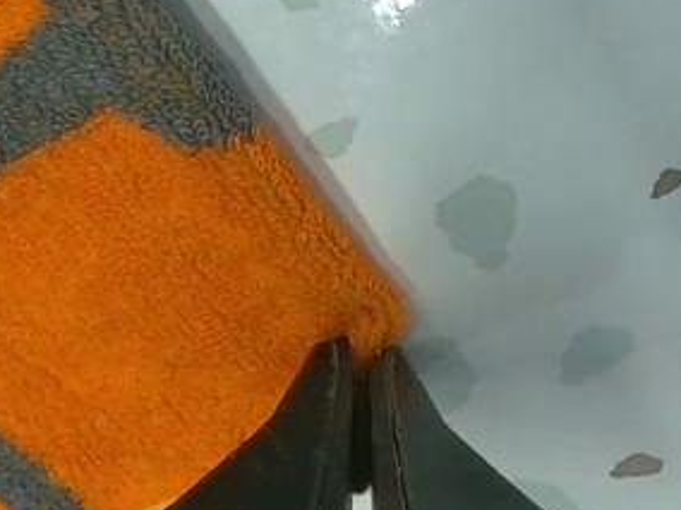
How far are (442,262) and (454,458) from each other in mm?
44

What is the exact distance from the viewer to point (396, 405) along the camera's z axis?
114 millimetres

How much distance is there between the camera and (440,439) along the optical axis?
10.3 centimetres

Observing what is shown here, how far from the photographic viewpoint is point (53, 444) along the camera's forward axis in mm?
169

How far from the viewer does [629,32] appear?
4.37 inches

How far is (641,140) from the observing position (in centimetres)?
11.8

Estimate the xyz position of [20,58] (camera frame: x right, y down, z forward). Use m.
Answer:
(-0.044, -0.027, 0.131)

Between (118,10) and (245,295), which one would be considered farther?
(245,295)

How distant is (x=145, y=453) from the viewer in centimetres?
16.5

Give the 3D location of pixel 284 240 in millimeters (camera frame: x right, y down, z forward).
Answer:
(-8, -2, 138)

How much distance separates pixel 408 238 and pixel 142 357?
1.95 inches

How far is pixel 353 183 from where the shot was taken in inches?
5.24

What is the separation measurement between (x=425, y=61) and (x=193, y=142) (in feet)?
0.115

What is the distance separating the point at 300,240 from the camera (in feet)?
0.452

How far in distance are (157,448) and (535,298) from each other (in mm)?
71

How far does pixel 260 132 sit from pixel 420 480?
58 millimetres

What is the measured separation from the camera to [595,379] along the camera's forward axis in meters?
0.142

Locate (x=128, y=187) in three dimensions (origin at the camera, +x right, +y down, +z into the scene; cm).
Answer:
(-3.1, -1.0, 13.9)

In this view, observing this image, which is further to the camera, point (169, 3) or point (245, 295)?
point (245, 295)

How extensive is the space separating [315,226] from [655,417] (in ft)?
0.197
